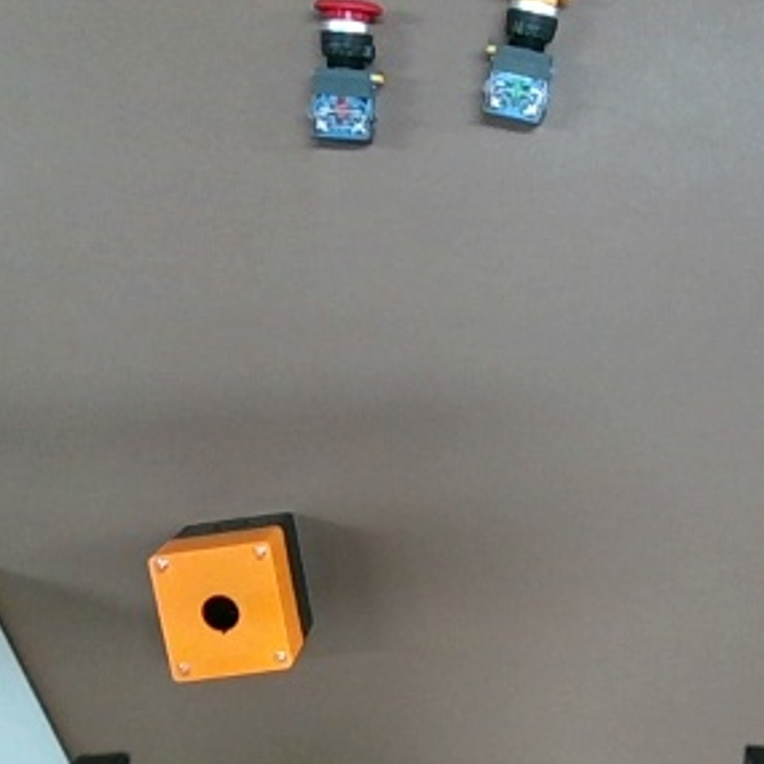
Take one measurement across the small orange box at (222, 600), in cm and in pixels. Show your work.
True span ≈ 8.5 cm
Edges: (160, 611), (305, 586)
Apparent span = √((305 − 160)² + (611 − 586)²) = 147 px
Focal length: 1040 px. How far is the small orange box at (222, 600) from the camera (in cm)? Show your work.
Distance from the camera = focal length × true span / apparent span = 1040 × 8.5 / 147 = 60.1 cm
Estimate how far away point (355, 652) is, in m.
0.669
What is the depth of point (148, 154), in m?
0.617
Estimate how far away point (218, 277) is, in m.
0.629
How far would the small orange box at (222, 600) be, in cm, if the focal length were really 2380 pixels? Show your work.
Distance from the camera = focal length × true span / apparent span = 2380 × 8.5 / 147 = 137.6 cm
